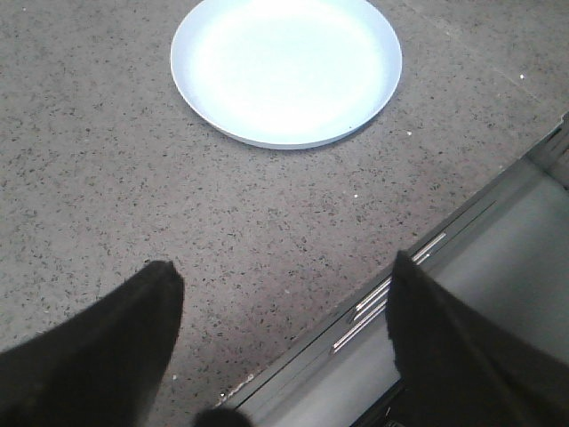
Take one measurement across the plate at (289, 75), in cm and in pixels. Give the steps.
True size ≈ 17.7 cm
Opposite edges: (172, 74), (399, 74)
Apparent size = 399 - 172 = 227 px
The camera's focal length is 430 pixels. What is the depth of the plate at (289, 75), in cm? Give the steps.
Depth = focal length * true size / apparent size = 430 * 17.7 / 227 = 33.5 cm
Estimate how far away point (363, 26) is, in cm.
38.2
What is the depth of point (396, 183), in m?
0.32
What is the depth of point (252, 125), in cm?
33.3
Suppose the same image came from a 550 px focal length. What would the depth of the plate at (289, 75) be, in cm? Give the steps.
Depth = focal length * true size / apparent size = 550 * 17.7 / 227 = 42.9 cm
